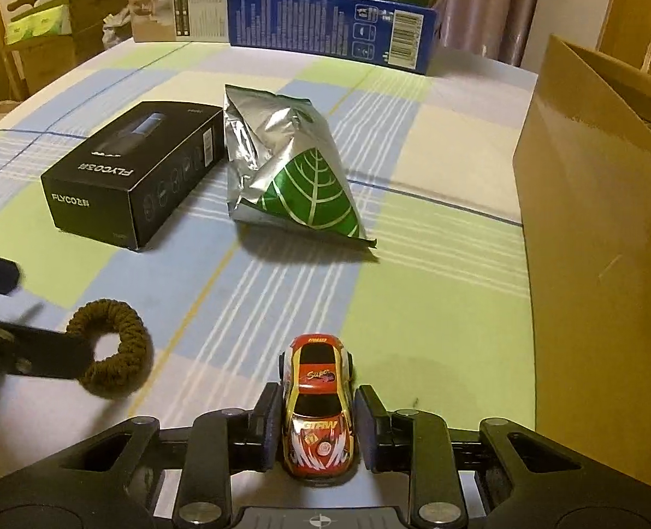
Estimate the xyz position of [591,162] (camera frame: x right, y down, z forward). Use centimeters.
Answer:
(12.5, -5.1, 16.0)

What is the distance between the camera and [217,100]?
0.382 metres

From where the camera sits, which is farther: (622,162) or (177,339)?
(177,339)

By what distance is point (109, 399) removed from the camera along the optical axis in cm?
16.2

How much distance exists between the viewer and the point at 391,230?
25.7cm

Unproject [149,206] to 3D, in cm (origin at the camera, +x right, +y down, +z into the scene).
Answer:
(-10.5, -3.6, 22.7)

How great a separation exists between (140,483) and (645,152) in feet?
0.579

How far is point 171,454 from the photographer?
8.2cm

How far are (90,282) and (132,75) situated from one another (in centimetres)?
36.6

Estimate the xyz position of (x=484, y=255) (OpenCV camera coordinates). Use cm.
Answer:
(10.1, -0.7, 24.8)

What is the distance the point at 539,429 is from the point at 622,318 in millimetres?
74

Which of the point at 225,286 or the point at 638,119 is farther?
the point at 225,286

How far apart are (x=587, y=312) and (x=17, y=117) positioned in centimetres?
58.4

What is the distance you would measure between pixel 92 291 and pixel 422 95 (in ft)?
1.256

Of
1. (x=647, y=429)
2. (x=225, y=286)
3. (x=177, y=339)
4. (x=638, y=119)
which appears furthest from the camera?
(x=225, y=286)

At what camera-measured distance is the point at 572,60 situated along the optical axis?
19.2 centimetres

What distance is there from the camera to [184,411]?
16.2 cm

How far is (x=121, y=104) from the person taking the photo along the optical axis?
1.255 ft

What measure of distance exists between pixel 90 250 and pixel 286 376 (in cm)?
16.5

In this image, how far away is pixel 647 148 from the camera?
108 millimetres

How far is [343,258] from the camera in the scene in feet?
0.776

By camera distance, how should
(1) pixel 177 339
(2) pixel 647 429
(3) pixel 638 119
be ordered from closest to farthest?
1. (2) pixel 647 429
2. (3) pixel 638 119
3. (1) pixel 177 339

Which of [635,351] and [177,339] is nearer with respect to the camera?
[635,351]
